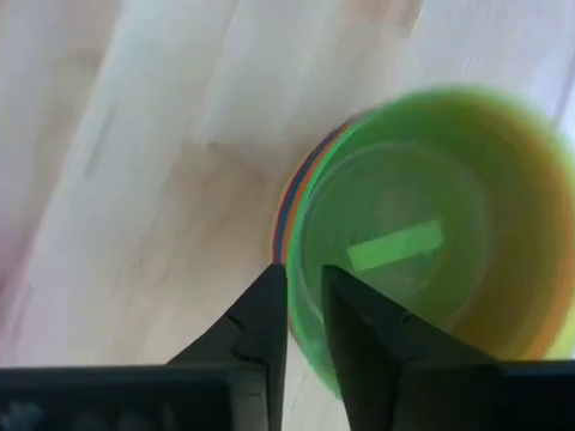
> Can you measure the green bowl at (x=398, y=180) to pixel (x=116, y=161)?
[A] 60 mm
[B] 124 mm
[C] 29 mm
[B] 124 mm
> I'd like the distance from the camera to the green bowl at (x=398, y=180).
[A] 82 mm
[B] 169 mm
[B] 169 mm
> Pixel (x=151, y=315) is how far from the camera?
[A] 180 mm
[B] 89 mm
[A] 180 mm
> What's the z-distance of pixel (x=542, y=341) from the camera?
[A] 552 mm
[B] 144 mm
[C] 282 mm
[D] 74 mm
[B] 144 mm
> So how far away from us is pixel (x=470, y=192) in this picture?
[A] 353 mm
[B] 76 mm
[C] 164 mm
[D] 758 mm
[C] 164 mm
